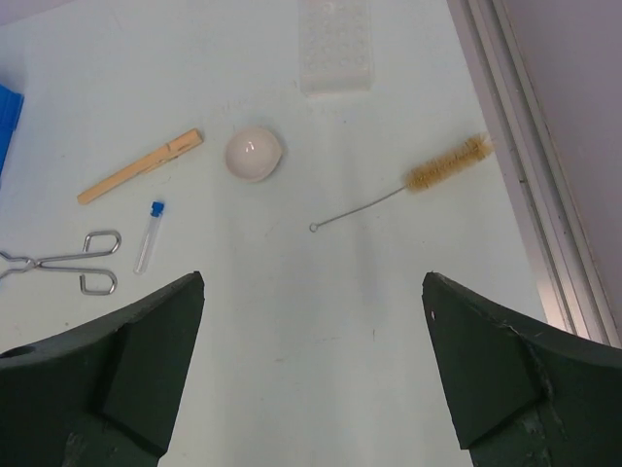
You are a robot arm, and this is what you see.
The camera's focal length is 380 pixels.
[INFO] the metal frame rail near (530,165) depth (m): 0.40
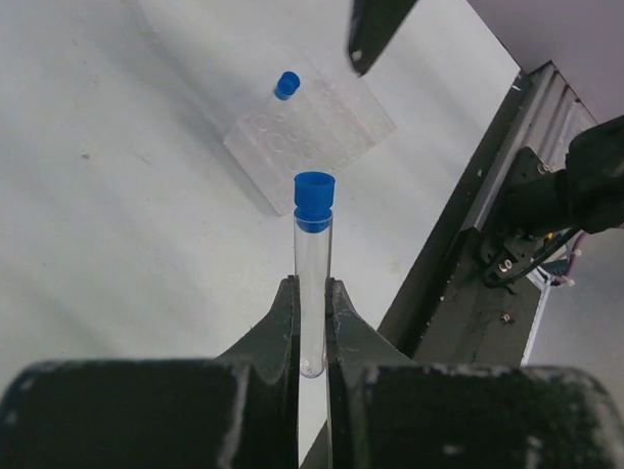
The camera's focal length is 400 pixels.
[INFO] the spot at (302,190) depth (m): 0.12
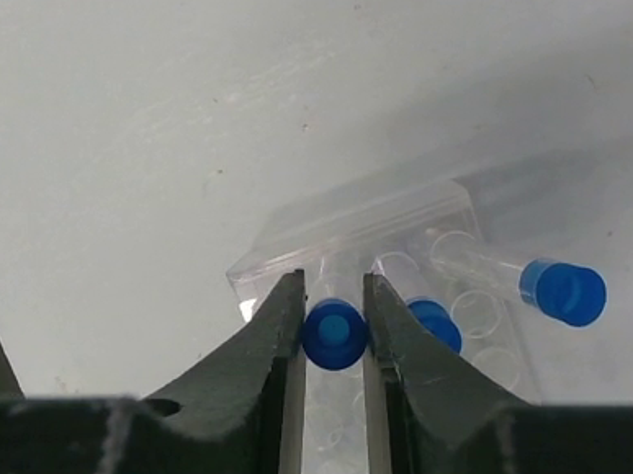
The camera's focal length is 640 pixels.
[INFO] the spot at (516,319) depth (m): 0.22
